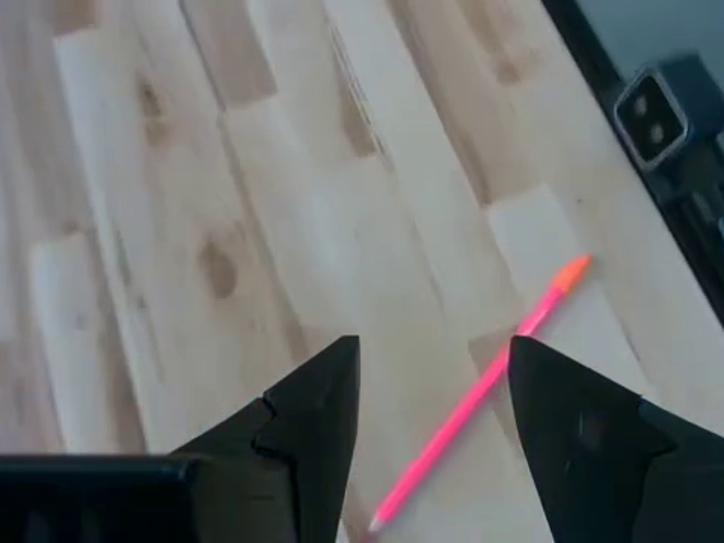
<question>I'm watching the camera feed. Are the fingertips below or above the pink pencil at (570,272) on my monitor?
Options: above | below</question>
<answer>below</answer>
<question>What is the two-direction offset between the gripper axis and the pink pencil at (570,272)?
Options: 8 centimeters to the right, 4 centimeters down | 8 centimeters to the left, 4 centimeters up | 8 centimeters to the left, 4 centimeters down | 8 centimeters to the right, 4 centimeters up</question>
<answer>8 centimeters to the right, 4 centimeters down</answer>
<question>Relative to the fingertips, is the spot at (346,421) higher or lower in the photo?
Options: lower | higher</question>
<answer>lower</answer>
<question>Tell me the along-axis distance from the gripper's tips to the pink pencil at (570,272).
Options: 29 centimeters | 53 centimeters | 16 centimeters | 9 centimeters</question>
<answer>16 centimeters</answer>
